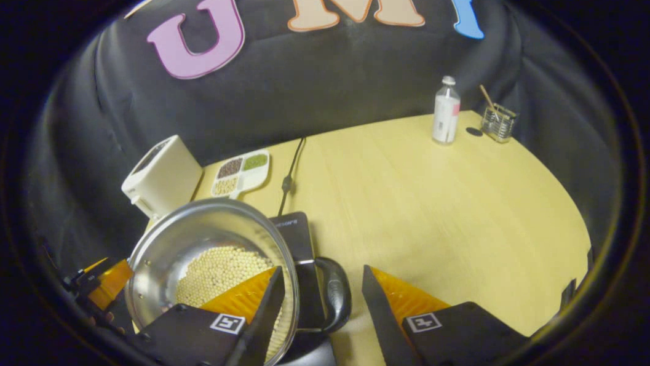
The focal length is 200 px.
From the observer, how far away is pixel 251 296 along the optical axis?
9.4cm

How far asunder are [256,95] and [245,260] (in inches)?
16.41

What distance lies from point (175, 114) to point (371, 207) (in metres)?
0.519

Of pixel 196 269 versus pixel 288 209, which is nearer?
pixel 196 269

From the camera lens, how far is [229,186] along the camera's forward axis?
403mm

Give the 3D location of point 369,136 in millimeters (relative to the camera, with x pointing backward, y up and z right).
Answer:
(-489, 138, 115)

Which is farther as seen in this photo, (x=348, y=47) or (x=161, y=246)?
(x=348, y=47)

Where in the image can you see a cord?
(288, 179)

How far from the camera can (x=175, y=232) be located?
8.41 inches

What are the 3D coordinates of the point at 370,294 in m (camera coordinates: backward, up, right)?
(-0.118, -0.091, 0.033)

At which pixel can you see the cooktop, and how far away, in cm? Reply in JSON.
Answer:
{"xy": [299, 238], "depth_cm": 24.4}

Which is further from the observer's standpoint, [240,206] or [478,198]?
[478,198]

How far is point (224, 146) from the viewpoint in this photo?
1.589 ft

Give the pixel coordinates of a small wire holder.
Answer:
(497, 123)

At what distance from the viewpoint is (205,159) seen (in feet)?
1.638

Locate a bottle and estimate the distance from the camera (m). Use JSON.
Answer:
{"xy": [446, 112], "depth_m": 0.349}

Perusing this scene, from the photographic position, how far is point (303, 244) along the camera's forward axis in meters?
0.237

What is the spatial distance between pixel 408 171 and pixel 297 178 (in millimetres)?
232

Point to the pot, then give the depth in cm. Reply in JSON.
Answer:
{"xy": [206, 251], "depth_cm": 22.9}

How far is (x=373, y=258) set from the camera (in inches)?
10.14

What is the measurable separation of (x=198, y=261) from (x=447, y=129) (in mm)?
562

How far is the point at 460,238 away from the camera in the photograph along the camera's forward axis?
0.243 meters
